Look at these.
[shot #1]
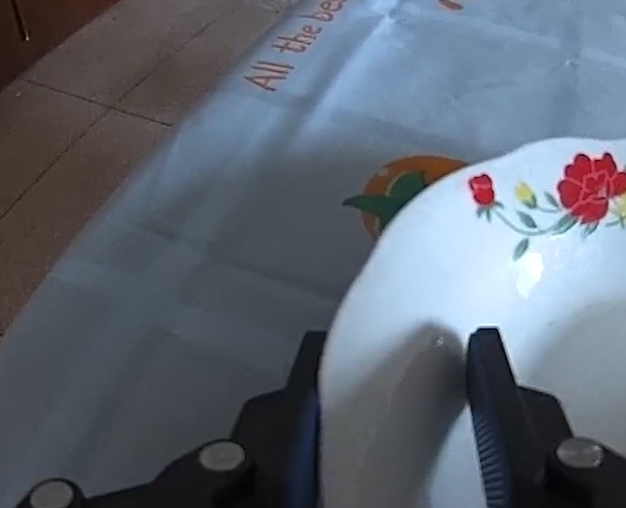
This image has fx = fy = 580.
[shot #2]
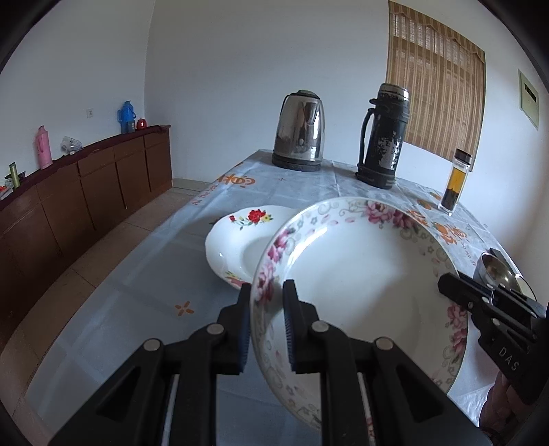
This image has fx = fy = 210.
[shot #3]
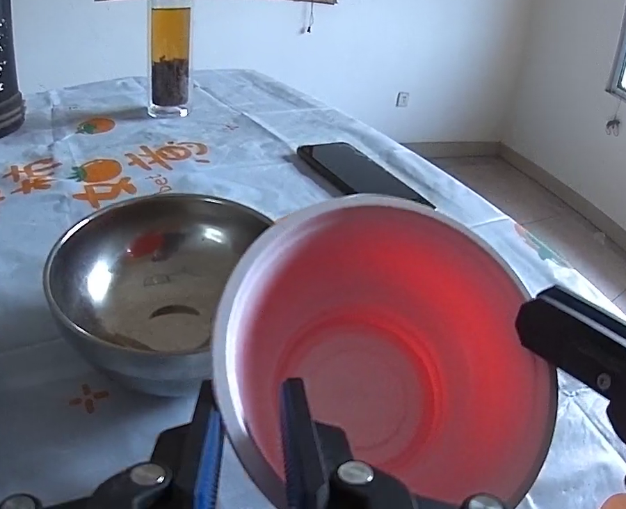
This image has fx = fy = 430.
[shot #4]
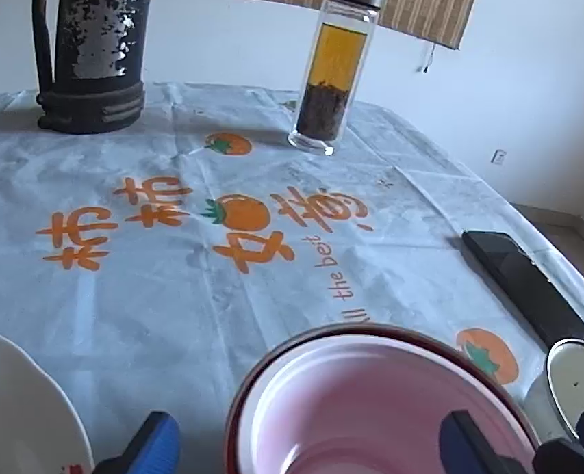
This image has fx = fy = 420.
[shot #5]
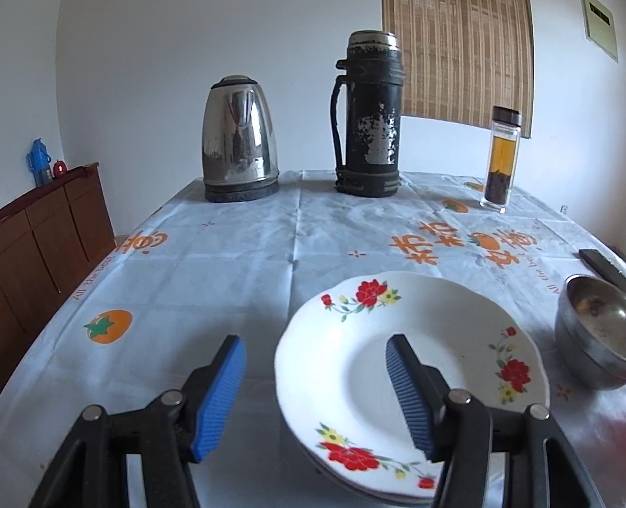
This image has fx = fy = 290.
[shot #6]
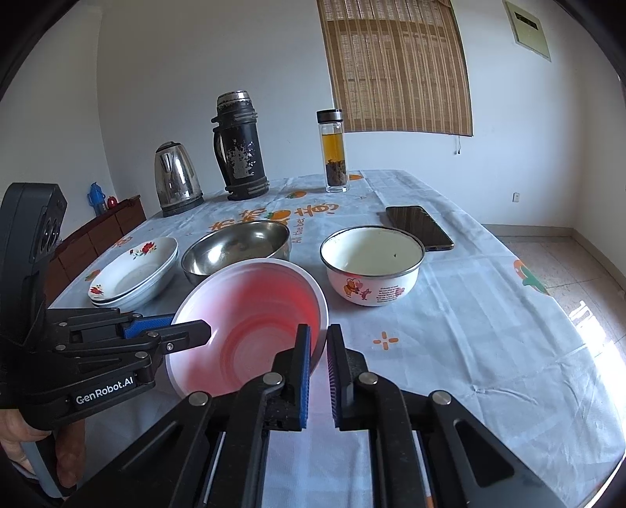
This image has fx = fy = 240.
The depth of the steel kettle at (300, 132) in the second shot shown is 55.9 cm.
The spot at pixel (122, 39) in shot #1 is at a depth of 183.0 cm.
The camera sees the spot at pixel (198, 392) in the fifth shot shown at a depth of 7.8 cm.
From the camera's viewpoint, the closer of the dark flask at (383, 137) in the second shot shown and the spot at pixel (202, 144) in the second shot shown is the dark flask at (383, 137) in the second shot shown.
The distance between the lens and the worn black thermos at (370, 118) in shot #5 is 48.3 cm.
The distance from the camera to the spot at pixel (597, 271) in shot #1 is 14.9 cm.
